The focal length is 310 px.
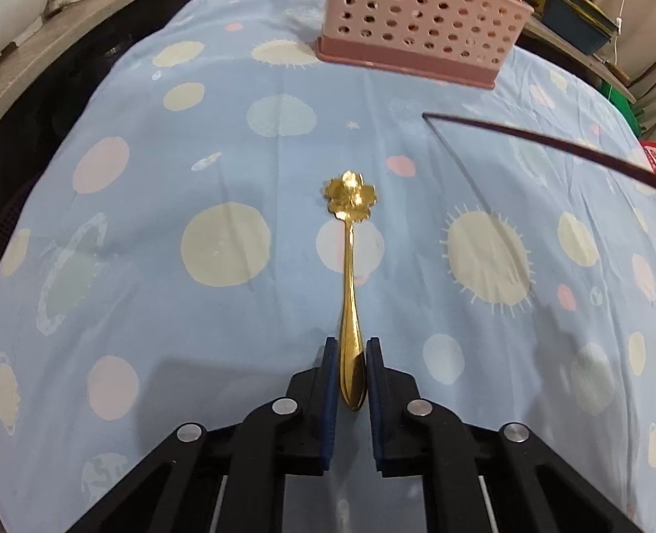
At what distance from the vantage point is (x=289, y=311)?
0.454ft

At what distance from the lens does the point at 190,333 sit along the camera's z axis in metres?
0.127

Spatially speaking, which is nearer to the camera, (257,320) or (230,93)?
(257,320)

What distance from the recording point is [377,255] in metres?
0.157

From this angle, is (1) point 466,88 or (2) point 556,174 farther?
(1) point 466,88

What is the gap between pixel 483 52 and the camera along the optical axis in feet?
0.712

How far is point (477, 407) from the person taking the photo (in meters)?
0.126

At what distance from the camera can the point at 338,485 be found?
0.106 metres

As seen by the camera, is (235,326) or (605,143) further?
(605,143)

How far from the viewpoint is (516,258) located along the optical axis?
16.7 cm

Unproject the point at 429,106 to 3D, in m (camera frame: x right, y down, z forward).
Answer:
(0.080, -0.130, 0.221)

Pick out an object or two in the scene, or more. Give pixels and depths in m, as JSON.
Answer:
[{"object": "holder", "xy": [418, 14], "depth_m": 0.190}, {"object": "gold spoon", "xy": [350, 245], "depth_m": 0.158}]

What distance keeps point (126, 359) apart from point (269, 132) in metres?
0.154

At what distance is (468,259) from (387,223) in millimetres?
50

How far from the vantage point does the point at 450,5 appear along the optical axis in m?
0.176

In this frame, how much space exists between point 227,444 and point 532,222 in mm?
214

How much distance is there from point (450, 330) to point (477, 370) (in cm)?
2.5

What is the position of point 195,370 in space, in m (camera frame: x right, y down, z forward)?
(-0.057, 0.044, 0.120)
